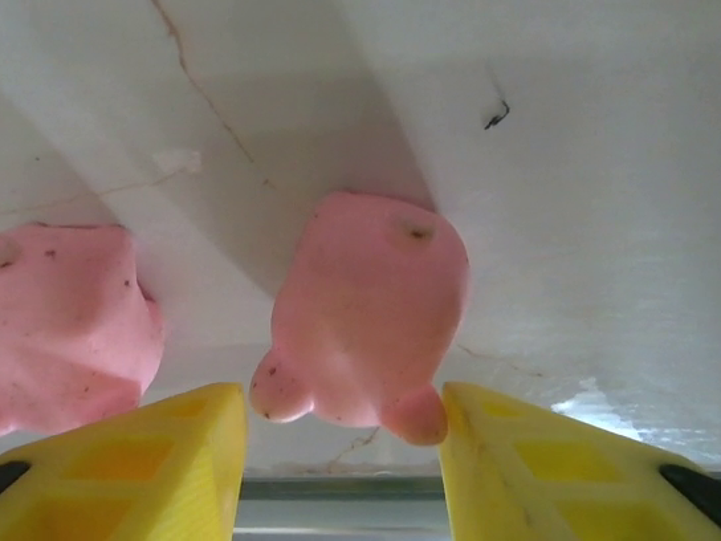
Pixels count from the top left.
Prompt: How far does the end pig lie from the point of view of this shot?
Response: ~79mm.

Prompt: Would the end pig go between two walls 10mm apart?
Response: No.

